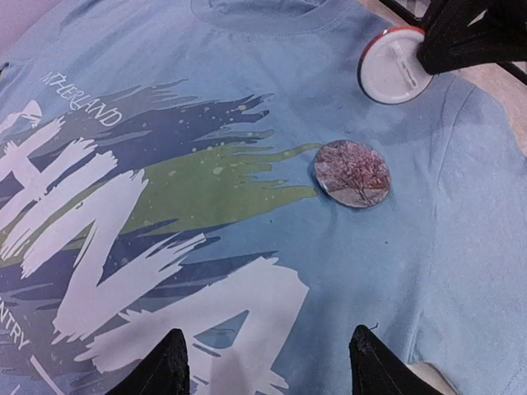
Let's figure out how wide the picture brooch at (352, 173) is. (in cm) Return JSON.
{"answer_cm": 4.5}
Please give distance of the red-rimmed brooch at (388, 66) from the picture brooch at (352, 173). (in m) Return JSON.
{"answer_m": 0.060}
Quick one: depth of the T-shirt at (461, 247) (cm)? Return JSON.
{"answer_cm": 13.3}
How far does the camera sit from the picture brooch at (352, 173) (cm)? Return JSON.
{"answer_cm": 15.1}
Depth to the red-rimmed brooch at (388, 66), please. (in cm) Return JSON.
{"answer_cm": 11.6}
